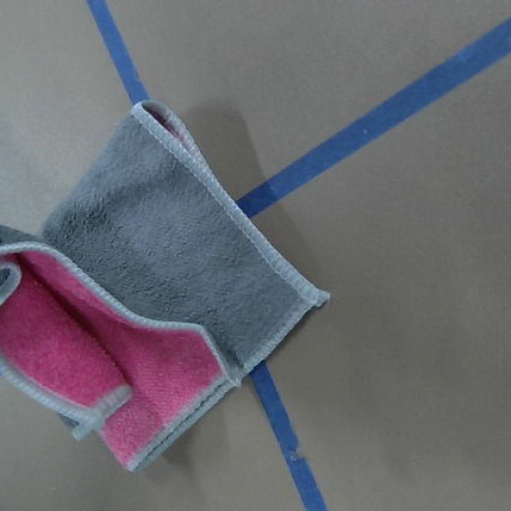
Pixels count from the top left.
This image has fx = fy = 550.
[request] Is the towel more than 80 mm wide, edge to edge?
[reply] Yes.
